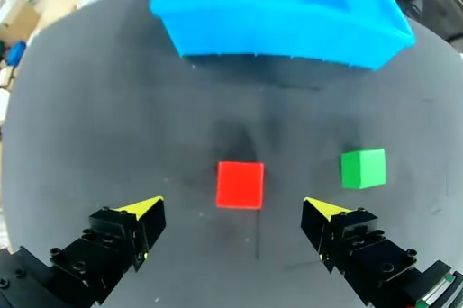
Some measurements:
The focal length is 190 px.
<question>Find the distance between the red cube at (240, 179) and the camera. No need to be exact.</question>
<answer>Approx. 12 cm.</answer>
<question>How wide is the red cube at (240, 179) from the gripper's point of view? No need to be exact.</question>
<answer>Approx. 3 cm.</answer>
